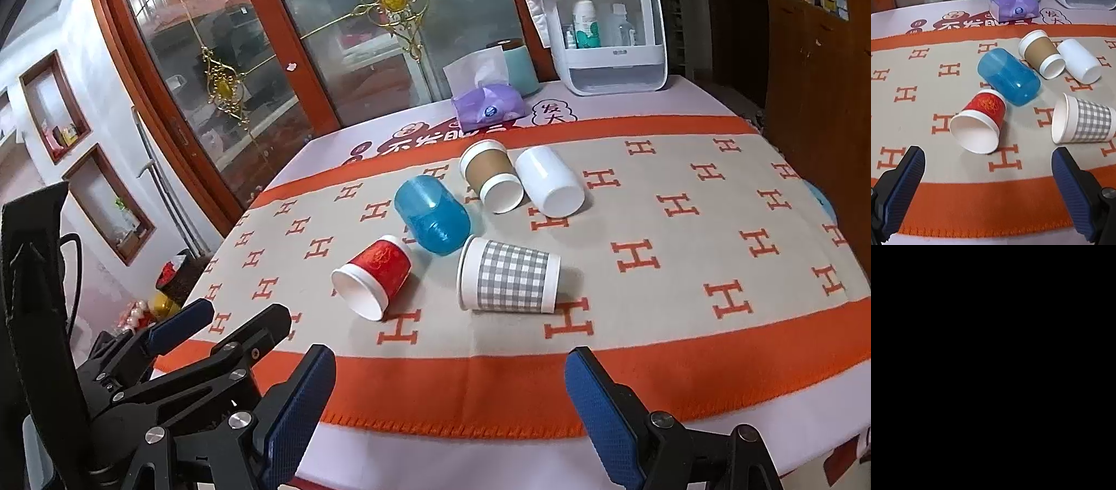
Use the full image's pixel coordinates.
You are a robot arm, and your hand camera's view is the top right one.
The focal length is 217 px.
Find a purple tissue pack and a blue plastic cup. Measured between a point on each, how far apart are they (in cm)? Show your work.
Purple tissue pack: pixel (1014, 8), depth ≈ 62.5 cm
Blue plastic cup: pixel (1009, 77), depth ≈ 36.9 cm
Gap in the image plane ≈ 23.1 cm
Depth gap = 62.5 - 36.9 = 25.6 cm
Straight-line distance = sqrt(gap in the image plane^2 + depth gap^2) = sqrt(23.1^2 + 25.6^2) = 34.5 cm
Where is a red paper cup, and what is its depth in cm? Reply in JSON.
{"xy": [980, 120], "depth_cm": 27.8}
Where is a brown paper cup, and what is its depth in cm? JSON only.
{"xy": [1040, 54], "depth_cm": 41.2}
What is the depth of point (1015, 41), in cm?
55.6
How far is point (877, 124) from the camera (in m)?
0.36
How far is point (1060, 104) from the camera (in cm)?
33.0
